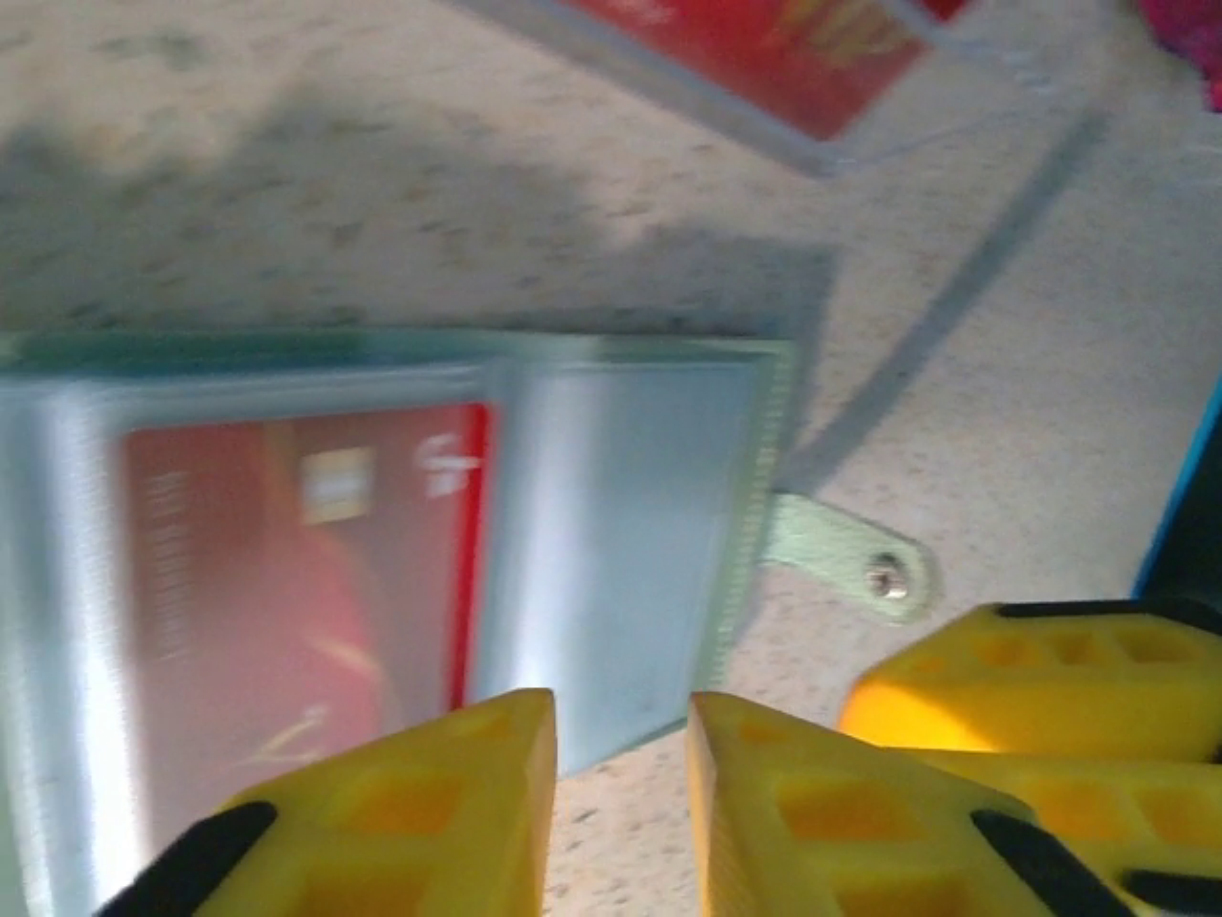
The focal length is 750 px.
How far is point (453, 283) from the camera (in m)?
0.122
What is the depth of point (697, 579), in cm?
17.9
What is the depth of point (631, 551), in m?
0.161
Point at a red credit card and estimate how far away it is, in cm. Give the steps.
Location: (308, 545)
Edge pixels: (134, 637), (470, 613)
Size in pixels = √((470 − 134)² + (637 − 613)²) = 337 px
Physical size ≈ 5.1 cm
Distance from the camera = focal length × physical size ÷ size in pixels = 750 × 5.1 ÷ 337 = 11.4 cm
